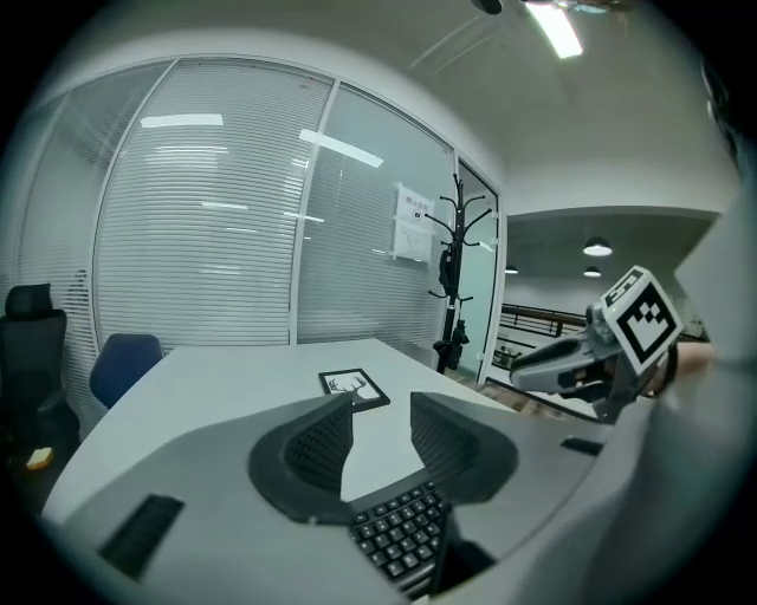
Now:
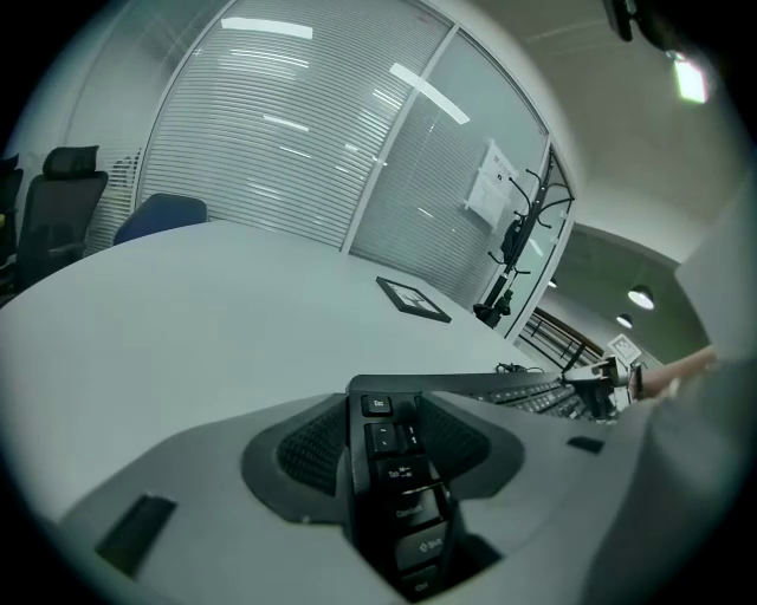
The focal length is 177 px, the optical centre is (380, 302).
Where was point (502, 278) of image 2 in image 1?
[449, 310]
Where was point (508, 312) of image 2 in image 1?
[466, 340]
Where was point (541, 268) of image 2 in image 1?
[492, 273]
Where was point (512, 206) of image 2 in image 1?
[438, 236]
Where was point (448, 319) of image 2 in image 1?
[388, 401]
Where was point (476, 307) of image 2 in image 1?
[436, 346]
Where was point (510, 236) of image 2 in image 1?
[443, 269]
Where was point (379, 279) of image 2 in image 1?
[320, 375]
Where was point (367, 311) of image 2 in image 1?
hidden
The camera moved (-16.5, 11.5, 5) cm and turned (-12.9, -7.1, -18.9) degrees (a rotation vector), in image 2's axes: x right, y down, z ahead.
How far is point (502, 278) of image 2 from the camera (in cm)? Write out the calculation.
Same point in image 1: (449, 310)
Lens distortion: too large to triangulate
Depth by eye ≈ 85.6 cm
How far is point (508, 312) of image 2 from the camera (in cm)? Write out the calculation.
Same point in image 1: (466, 340)
Lens distortion: too large to triangulate
Depth by eye ≈ 82.3 cm
